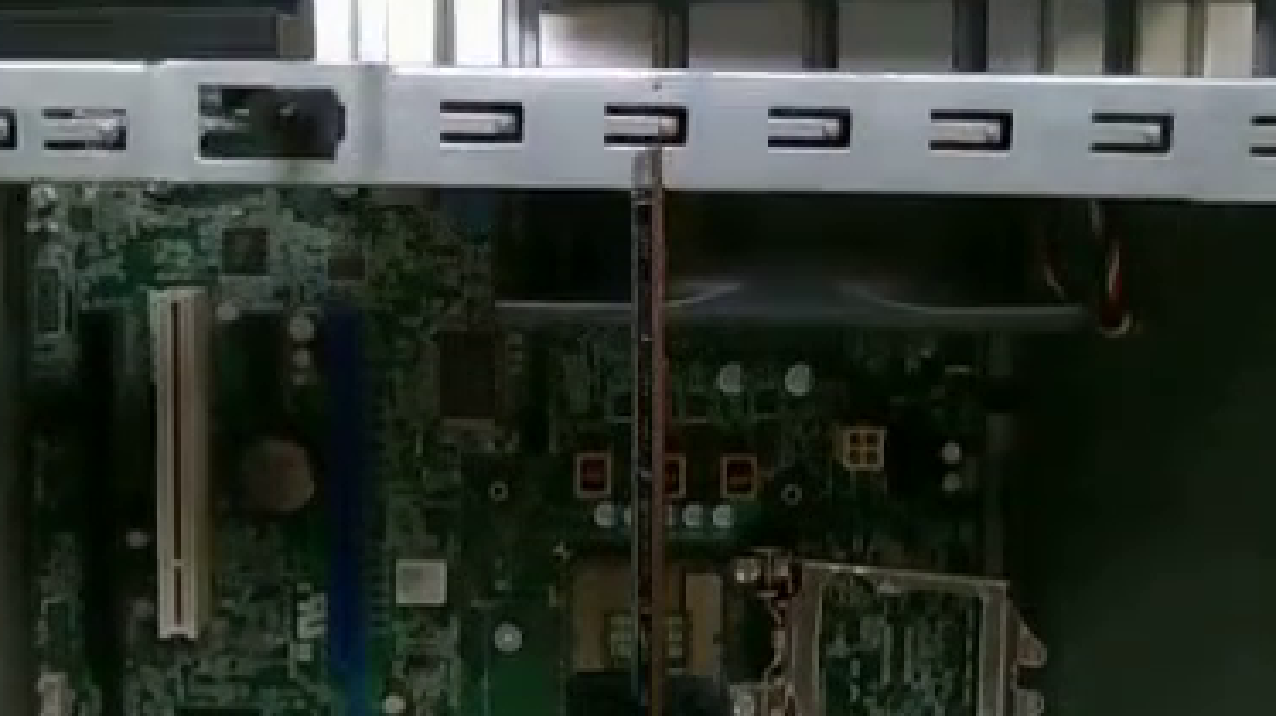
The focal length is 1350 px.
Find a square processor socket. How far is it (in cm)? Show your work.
Pixel: (909, 663)
Endpoints: (780, 661), (1034, 691)
Size in the image = sqrt((1034 - 780)**2 + (691 - 661)**2) = 256 px
Physical size ~ 6.1 cm
Distance from the camera = focal length * physical size / size in the image = 1350 * 6.1 / 256 = 32.2 cm
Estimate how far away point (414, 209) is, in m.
0.34
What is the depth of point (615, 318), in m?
0.20
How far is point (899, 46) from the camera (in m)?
0.35
